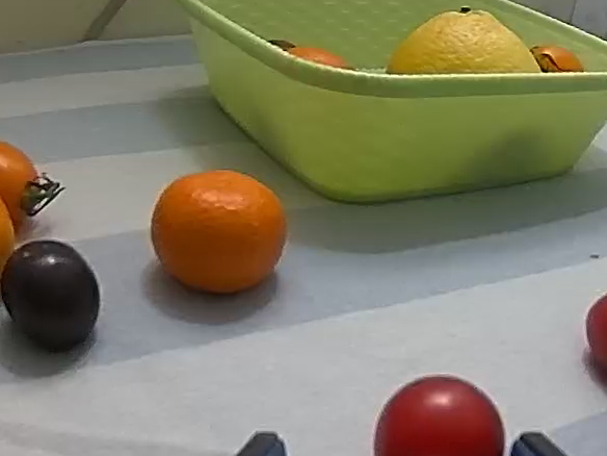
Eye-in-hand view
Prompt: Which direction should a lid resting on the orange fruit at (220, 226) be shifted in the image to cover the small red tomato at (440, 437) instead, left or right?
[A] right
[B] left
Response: A

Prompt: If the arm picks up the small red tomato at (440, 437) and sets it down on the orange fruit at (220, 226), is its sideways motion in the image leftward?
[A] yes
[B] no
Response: A

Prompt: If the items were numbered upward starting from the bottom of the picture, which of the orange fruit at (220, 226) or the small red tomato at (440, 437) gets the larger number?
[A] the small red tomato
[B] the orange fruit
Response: B

